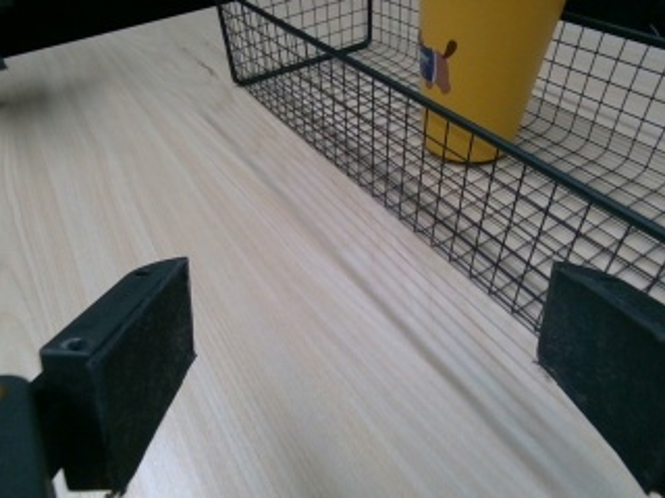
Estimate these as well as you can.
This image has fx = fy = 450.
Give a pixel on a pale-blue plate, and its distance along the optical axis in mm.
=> Not in this picture
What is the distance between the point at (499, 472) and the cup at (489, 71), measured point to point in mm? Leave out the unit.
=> 195
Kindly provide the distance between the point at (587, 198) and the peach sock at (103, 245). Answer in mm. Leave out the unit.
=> Not found
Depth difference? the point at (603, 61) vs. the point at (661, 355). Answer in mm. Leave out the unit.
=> 320
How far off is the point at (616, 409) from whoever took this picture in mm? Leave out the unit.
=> 76
